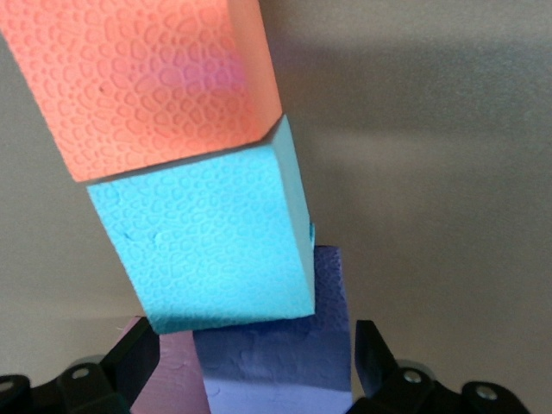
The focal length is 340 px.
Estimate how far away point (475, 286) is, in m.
0.170
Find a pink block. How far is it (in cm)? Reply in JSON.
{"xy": [173, 390], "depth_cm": 16.0}
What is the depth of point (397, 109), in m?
0.140
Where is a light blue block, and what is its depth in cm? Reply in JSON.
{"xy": [210, 235], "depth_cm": 10.2}
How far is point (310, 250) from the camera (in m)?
0.133
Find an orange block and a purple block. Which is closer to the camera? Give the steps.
Orange block: at (141, 84), depth ≈ 8.6 cm
Purple block: at (274, 366), depth ≈ 12.4 cm
Depths: 8.6 < 12.4
Answer: orange block
